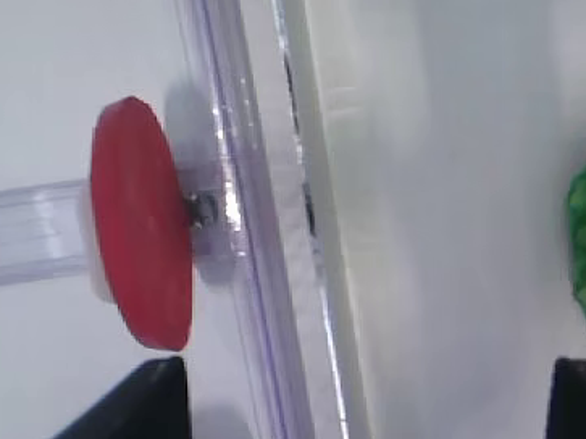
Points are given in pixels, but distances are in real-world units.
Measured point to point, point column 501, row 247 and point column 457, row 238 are 0.017 meters apart.
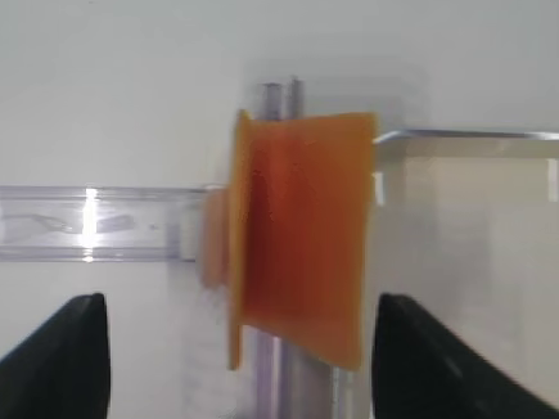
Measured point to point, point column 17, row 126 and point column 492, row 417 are 0.260 meters apart.
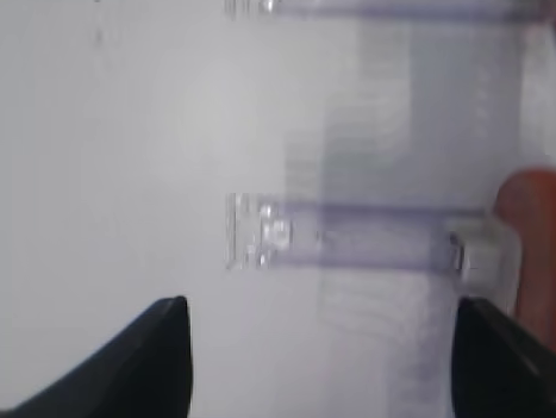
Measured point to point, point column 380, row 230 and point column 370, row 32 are 0.098 meters apart.
